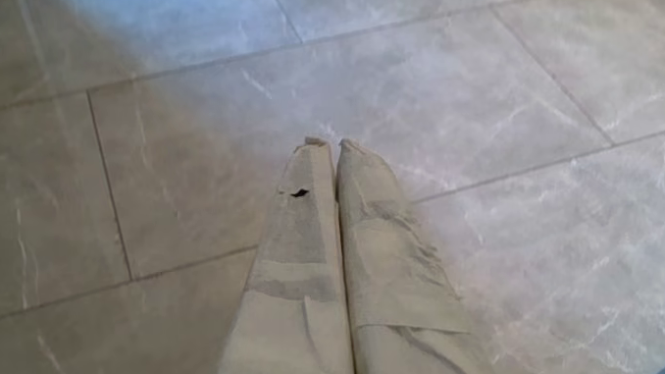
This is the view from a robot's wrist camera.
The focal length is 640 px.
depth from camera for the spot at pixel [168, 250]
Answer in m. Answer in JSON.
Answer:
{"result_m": 0.91}
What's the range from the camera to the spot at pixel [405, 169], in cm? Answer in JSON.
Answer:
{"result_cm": 105}
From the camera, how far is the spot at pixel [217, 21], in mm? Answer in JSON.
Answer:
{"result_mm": 1257}
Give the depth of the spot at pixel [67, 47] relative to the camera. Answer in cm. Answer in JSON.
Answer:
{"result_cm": 117}
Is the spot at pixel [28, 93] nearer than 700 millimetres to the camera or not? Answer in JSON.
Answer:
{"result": false}
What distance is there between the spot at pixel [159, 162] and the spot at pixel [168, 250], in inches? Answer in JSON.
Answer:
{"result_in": 7}
